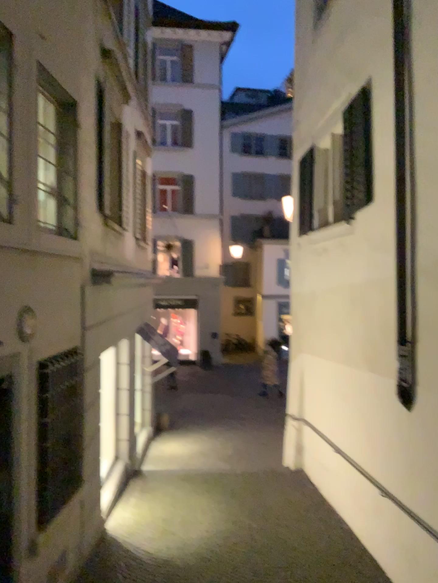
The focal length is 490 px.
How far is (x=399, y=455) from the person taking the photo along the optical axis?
4.71 meters

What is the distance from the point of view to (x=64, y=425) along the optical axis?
4223mm

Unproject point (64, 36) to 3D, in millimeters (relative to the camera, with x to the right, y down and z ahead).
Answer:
(-1378, -2227, 4348)

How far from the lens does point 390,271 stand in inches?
191

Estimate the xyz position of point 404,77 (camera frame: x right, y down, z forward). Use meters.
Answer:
(1.69, -1.89, 4.43)

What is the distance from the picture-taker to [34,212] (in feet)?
12.1

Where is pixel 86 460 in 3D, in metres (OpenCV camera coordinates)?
(-1.28, 1.71, 4.75)

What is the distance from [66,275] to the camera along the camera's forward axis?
14.3 ft

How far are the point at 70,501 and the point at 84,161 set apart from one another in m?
3.24

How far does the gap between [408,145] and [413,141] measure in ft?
0.24

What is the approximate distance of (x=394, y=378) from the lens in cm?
464

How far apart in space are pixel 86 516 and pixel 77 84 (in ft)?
13.9

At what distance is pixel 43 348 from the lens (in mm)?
3898

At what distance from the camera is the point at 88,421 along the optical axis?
479 cm

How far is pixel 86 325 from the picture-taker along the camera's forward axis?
489cm
